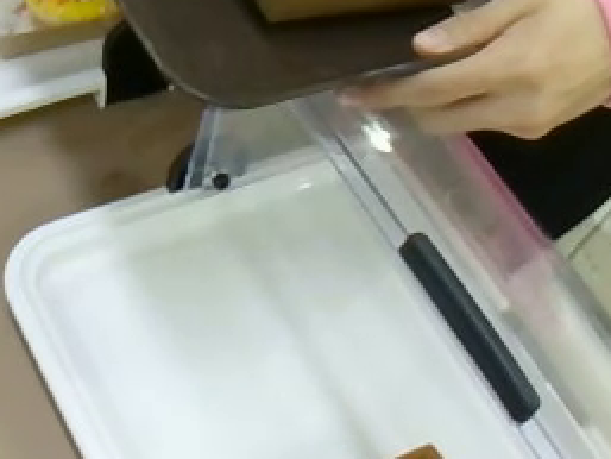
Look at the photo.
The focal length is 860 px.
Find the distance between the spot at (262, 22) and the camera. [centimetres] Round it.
about 43 centimetres

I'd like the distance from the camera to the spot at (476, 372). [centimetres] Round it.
about 56 centimetres

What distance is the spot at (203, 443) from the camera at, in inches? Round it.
about 19 inches

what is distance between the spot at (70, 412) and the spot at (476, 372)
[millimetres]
about 266 millimetres

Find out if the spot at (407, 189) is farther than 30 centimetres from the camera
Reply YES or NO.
YES

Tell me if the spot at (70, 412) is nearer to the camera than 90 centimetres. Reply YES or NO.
YES

